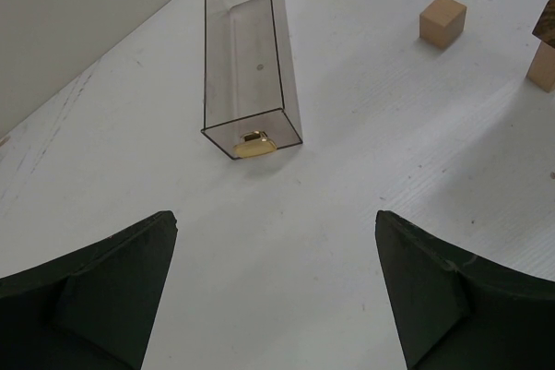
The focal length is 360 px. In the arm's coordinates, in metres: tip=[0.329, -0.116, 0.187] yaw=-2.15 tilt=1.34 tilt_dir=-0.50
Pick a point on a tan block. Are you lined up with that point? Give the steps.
Tan block: pixel (549, 70)
Where the gripper would land if it went straight down: (349, 283)
Offset right in the picture ≈ 0.179 m
Offset up in the picture ≈ 0.152 m
Picture right, in the arm's axes = (cos(yaw), sin(yaw)) = (cos(-2.15), sin(-2.15)) = (-0.547, -0.837)
Picture up, in the arm's axes = (-sin(yaw), cos(yaw)) = (0.837, -0.547)
Move = offset right * picture right + offset up * picture up = 0.179 * (-0.547, -0.837) + 0.152 * (0.837, -0.547) = (0.029, -0.233) m
New position = tip + move = (0.329, -0.116) + (0.029, -0.233) = (0.358, -0.349) m
Distance to move = sqrt(0.029^2 + (-0.233)^2) = 0.235 m
Lined up (within 0.02 m)? 0.235 >= 0.02, so no
